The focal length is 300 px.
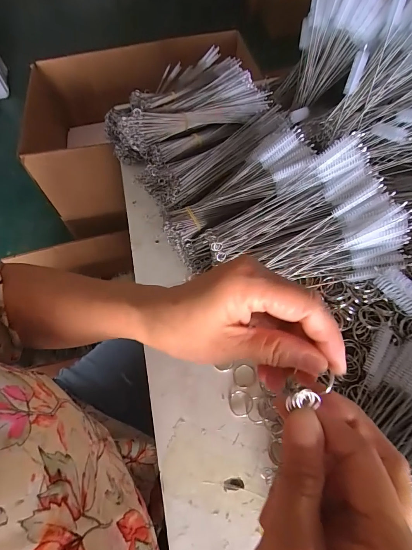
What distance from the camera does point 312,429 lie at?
0.468 feet

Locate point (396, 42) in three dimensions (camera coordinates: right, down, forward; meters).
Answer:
(0.239, -0.291, 0.381)

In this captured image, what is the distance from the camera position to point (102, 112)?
988 mm

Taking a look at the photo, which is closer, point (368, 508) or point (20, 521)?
point (368, 508)

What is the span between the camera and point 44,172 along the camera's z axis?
691 millimetres

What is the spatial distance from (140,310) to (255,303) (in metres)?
0.079

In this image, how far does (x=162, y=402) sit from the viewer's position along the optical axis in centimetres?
32.5

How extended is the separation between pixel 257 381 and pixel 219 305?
7.49 inches

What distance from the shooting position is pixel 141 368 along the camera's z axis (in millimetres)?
431

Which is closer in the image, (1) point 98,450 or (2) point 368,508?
(2) point 368,508

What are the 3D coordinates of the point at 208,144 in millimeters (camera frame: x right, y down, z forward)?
(4, -197, 460)

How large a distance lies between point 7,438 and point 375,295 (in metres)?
0.324

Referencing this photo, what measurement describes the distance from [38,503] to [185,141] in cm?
43.7

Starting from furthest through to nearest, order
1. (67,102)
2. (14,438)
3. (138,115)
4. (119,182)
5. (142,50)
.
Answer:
(67,102), (142,50), (119,182), (138,115), (14,438)

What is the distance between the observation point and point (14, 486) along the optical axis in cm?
15.3

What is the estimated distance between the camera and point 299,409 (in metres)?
0.147

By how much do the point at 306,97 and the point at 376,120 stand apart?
12.5cm

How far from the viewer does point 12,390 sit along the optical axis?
0.631 feet

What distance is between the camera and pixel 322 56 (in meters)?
0.451

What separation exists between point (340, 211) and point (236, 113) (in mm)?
239

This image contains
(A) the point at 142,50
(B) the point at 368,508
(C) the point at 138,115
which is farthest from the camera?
(A) the point at 142,50

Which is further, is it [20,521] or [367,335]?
[367,335]

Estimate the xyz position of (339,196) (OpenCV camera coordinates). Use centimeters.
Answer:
(14.7, -8.7, 33.7)
